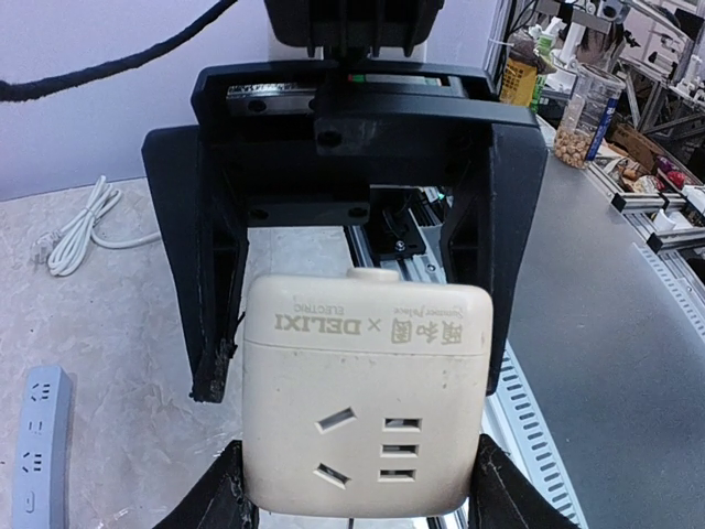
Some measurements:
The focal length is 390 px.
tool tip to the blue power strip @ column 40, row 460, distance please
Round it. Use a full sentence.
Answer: The blue power strip @ column 40, row 460 lies roughly 12 inches from the fingertips.
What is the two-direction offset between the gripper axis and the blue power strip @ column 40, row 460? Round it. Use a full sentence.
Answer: To line the gripper up with the blue power strip @ column 40, row 460 in its own frame, it should move 10 inches to the left and 6 inches down.
